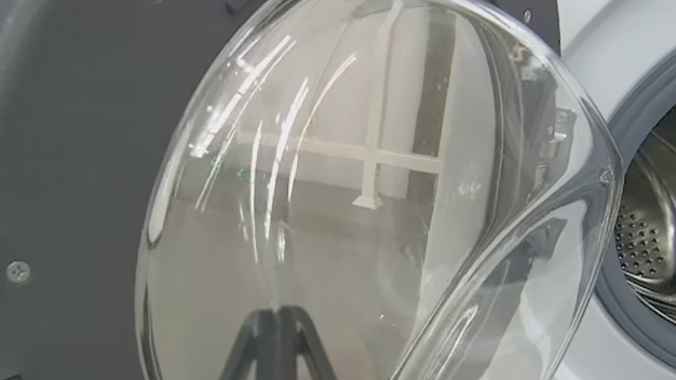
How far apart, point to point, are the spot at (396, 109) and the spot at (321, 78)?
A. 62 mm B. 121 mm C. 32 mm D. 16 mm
C
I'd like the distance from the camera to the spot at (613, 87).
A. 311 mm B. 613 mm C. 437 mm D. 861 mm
C
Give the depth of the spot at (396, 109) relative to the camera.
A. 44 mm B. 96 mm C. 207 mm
C
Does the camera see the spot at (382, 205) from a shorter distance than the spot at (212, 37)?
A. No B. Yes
A
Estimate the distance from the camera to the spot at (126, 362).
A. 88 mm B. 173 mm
B
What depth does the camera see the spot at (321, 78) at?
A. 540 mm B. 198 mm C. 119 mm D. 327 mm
B
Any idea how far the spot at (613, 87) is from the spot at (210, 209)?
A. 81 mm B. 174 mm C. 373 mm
C
